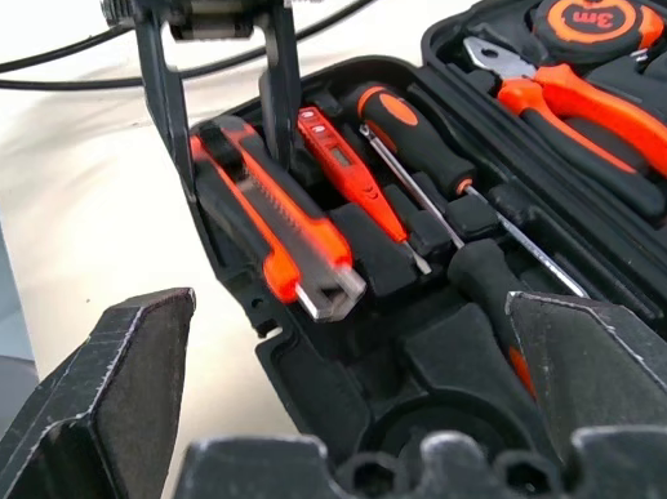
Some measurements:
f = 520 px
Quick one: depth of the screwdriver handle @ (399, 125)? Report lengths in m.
0.26
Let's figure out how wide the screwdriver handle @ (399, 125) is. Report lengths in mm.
22
